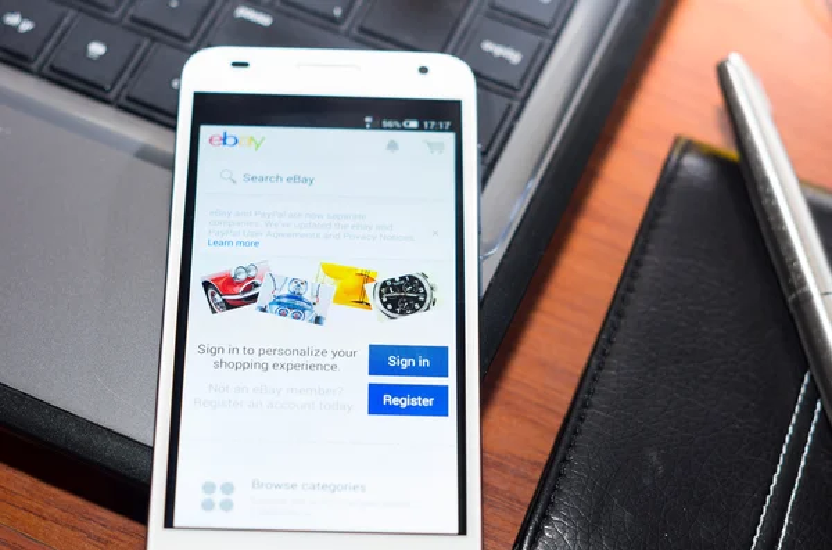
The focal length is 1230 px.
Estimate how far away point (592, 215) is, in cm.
32.9
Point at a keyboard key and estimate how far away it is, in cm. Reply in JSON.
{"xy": [96, 53], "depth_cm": 30.8}
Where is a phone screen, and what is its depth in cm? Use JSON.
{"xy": [319, 317], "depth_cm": 29.3}
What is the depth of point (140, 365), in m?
0.285
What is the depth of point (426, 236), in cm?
30.0
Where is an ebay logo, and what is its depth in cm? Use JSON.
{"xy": [236, 140], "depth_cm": 30.5}
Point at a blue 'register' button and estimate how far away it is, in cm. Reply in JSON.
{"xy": [409, 399], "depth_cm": 28.9}
